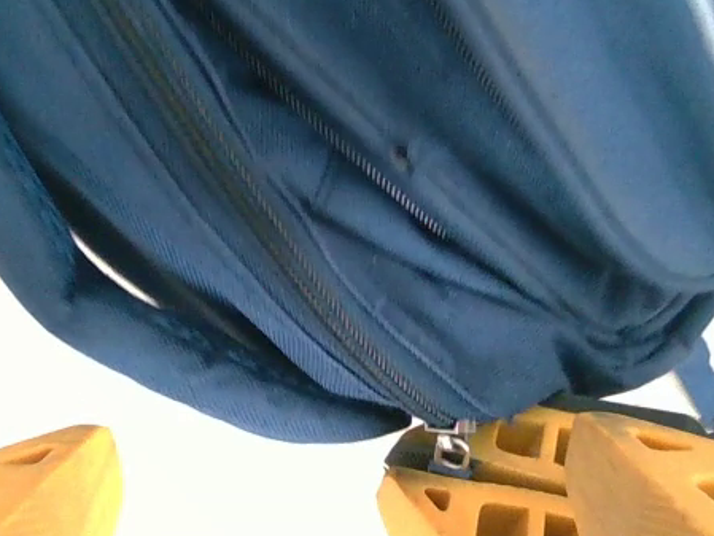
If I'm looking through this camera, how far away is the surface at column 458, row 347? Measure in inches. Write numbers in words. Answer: Five inches.
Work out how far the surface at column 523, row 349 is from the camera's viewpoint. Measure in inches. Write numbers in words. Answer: Five inches.
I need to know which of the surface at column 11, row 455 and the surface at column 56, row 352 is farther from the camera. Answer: The surface at column 56, row 352.
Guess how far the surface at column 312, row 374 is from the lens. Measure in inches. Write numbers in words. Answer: Five inches.
